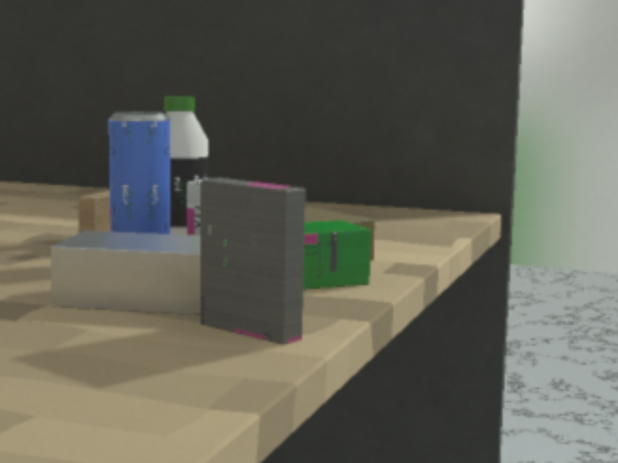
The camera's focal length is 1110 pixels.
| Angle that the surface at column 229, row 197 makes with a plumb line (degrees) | 0 deg |
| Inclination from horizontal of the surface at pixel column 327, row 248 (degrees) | 90 deg |
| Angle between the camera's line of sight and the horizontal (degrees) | 10 deg |
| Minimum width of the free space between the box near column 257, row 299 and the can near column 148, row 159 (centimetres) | 18.6 cm |
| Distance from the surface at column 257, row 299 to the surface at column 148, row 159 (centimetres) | 25.3 cm |
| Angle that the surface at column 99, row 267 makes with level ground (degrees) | 90 deg |
